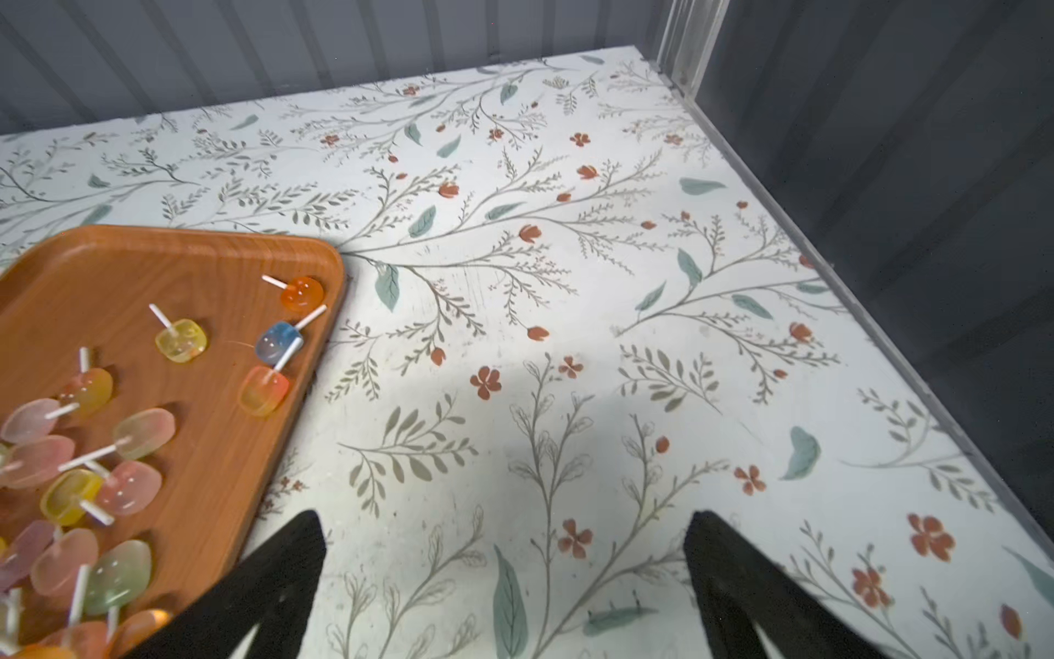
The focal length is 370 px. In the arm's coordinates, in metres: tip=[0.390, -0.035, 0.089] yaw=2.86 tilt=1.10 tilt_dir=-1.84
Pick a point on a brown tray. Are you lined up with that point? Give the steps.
Brown tray: pixel (78, 291)
Going straight down, the gripper lands at: (515, 564)
Offset right in the image ≈ -0.276 m
Offset up in the image ≈ 0.133 m
Image right, in the arm's axes = (cos(yaw), sin(yaw)) = (cos(2.86), sin(2.86)) = (-0.961, 0.278)
Image up, in the arm's axes = (-sin(yaw), cos(yaw)) = (-0.278, -0.961)
Move = offset right * image right + offset up * image up = -0.276 * (-0.961, 0.278) + 0.133 * (-0.278, -0.961) = (0.228, -0.205) m
Goal = tip + move = (0.390, -0.035) + (0.228, -0.205) = (0.618, -0.240) m
Distance to move = sqrt(0.228^2 + (-0.205)^2) = 0.307 m
Lined up (within 0.02 m)? 0.307 >= 0.02, so no
